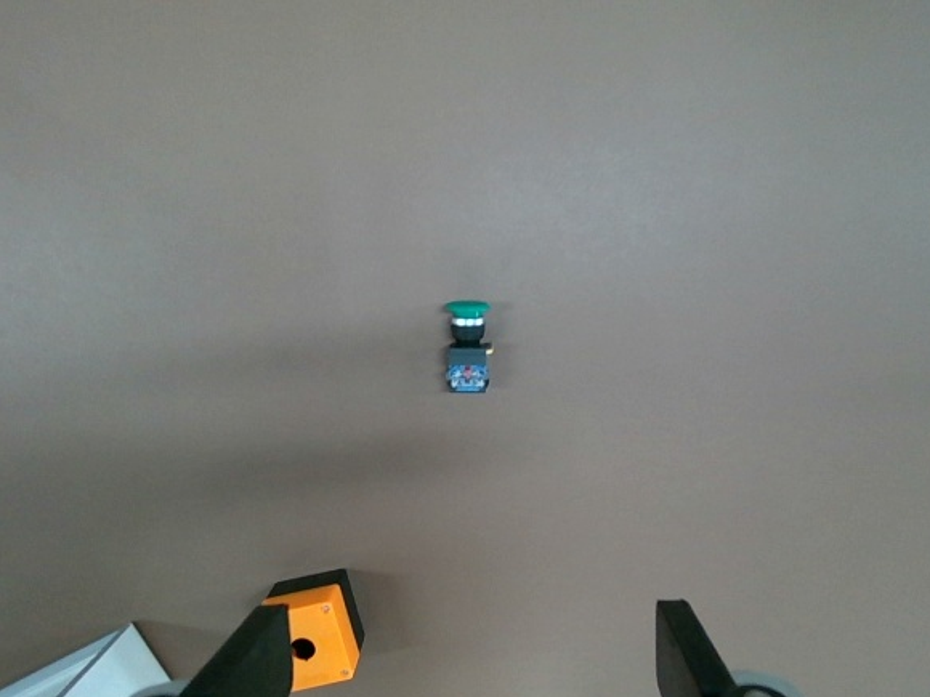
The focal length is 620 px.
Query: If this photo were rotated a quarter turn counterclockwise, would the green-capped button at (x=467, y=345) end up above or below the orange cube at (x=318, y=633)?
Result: Above.
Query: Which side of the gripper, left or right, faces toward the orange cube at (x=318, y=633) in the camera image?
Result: Left.
